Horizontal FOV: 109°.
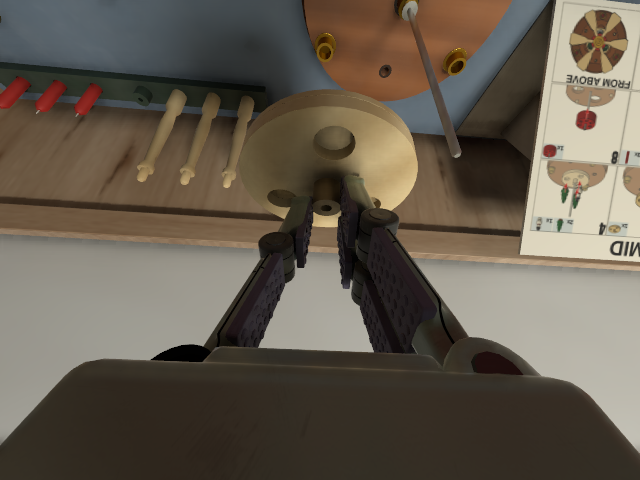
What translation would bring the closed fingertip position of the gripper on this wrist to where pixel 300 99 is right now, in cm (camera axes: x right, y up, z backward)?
(-1.2, 5.3, 2.9)

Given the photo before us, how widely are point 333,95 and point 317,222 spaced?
0.10 meters

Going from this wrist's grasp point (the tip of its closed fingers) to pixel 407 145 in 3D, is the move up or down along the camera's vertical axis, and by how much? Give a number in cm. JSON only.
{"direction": "up", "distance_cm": 3.7}

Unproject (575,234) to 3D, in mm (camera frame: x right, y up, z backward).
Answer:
(322, 7, -286)

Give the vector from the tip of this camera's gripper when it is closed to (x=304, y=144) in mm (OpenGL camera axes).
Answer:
(-11, 39, 15)

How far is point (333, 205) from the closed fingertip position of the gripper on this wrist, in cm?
1.3

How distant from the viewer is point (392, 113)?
0.354 feet

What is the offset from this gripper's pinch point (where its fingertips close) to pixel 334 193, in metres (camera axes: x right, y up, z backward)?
(0.005, 0.018, -0.004)

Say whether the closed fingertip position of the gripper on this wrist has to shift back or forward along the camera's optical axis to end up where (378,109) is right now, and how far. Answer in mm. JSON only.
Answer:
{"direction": "back", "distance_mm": 27}

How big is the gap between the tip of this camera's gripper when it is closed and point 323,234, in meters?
0.20

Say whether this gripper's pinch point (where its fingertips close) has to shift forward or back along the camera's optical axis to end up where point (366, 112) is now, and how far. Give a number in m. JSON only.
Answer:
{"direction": "back", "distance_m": 0.032}

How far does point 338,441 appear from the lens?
29 millimetres

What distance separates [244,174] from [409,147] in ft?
0.31

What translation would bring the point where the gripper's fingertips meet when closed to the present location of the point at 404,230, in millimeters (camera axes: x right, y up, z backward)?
(126, 5, -218)

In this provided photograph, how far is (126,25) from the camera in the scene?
302 mm

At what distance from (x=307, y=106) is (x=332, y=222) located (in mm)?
100

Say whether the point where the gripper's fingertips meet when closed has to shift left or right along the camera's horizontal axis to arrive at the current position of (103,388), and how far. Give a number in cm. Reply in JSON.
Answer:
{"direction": "left", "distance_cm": 3.5}

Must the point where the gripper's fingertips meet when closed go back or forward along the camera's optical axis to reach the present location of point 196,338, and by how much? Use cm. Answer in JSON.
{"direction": "forward", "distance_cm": 15.4}

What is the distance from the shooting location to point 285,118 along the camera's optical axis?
0.10 m

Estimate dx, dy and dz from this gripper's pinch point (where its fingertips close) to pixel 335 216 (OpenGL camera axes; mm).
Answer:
(9, 9, -47)
